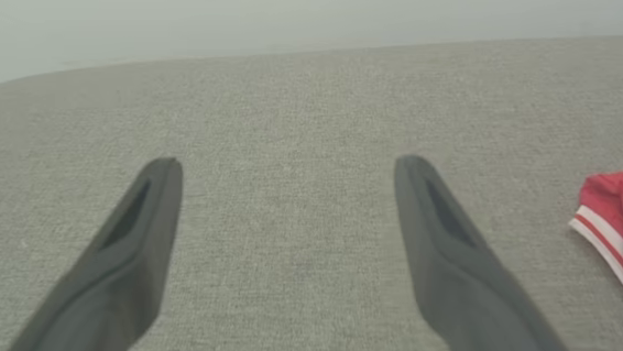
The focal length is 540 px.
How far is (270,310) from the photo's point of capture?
239mm

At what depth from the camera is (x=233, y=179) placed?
1.025ft

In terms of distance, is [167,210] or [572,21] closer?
[167,210]

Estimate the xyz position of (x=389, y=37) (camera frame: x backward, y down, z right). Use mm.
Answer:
(-636, -167, 94)

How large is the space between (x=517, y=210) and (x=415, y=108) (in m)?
0.114

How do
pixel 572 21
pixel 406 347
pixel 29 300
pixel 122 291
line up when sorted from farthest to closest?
pixel 572 21, pixel 29 300, pixel 406 347, pixel 122 291

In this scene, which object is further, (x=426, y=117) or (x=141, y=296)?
(x=426, y=117)

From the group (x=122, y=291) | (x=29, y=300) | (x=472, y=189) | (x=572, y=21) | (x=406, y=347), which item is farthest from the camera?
(x=572, y=21)

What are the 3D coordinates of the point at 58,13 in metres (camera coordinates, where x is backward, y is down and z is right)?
(-0.651, -0.202, -0.315)

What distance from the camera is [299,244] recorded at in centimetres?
26.7

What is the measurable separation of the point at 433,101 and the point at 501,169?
8.7 cm

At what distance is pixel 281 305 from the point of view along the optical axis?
240mm

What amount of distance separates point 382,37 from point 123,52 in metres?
0.328

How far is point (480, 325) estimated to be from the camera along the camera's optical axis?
73 mm

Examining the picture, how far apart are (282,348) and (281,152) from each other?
0.137m

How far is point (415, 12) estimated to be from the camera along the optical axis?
61.7 cm

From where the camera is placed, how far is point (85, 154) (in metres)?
0.355

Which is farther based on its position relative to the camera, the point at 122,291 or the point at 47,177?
the point at 47,177

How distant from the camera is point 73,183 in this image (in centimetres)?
33.0

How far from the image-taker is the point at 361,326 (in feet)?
0.750

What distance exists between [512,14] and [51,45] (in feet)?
1.887

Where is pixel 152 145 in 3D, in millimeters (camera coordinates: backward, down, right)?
(-353, -20, -104)
